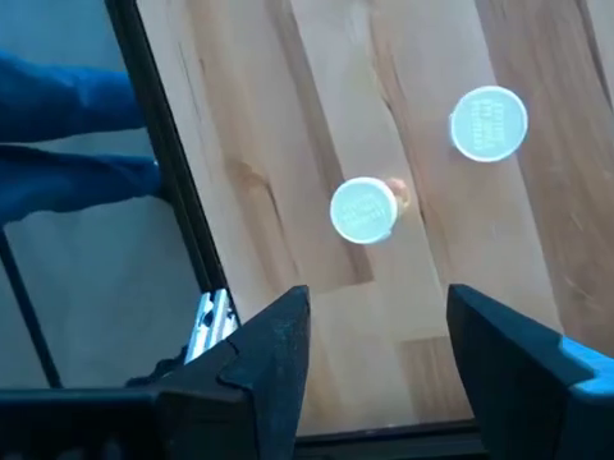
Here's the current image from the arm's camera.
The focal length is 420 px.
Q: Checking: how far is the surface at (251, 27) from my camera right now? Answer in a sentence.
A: It's roughly 23.5 centimetres from the lens.
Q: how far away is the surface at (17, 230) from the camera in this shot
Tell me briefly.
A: Approximately 156.2 centimetres.
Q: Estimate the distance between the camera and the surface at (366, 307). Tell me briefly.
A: Roughly 23.9 centimetres.
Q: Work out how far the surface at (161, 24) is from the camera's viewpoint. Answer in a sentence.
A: It's about 25.7 centimetres away.
